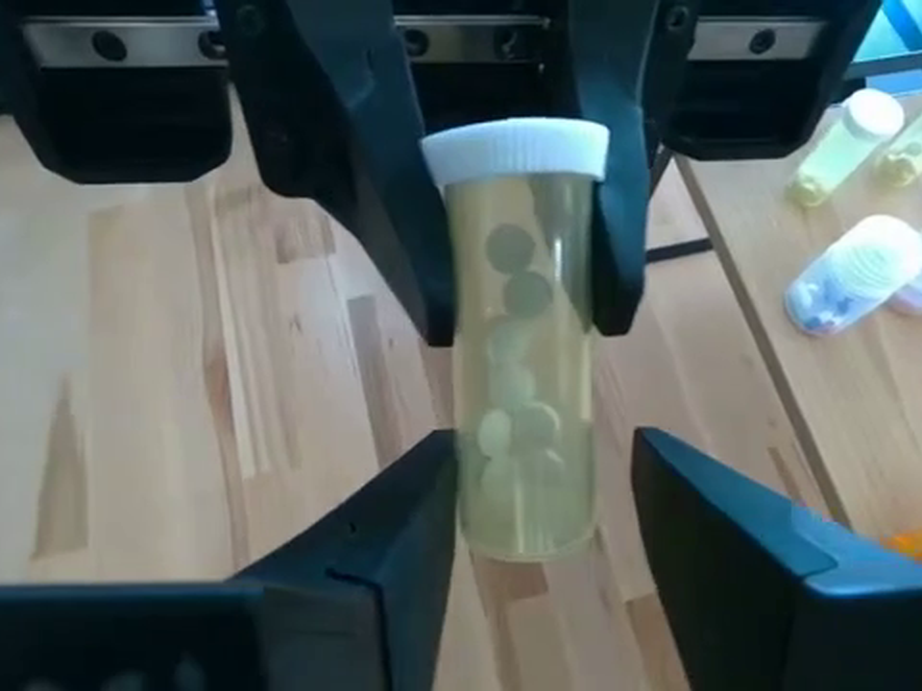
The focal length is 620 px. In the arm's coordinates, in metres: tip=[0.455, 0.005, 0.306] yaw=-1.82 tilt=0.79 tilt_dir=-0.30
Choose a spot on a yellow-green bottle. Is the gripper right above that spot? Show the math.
Yellow-green bottle: pixel (523, 365)
Where the gripper would land: (556, 450)
Offset right in the picture ≈ -0.008 m
Offset up in the picture ≈ 0.006 m
Picture right, in the arm's axes = (cos(yaw), sin(yaw)) = (cos(-1.82), sin(-1.82)) = (-0.247, -0.969)
Picture up, in the arm's axes = (-sin(yaw), cos(yaw)) = (0.969, -0.247)
Move = offset right × picture right + offset up × picture up = -0.008 × (-0.247, -0.969) + 0.006 × (0.969, -0.247) = (0.008, 0.006) m
New position = tip + move = (0.455, 0.005) + (0.008, 0.006) = (0.463, 0.011) m
Distance to move = √(0.008² + 0.006²) = 0.010 m
Lined up (within 0.02 m)? 0.010 < 0.02, so yes
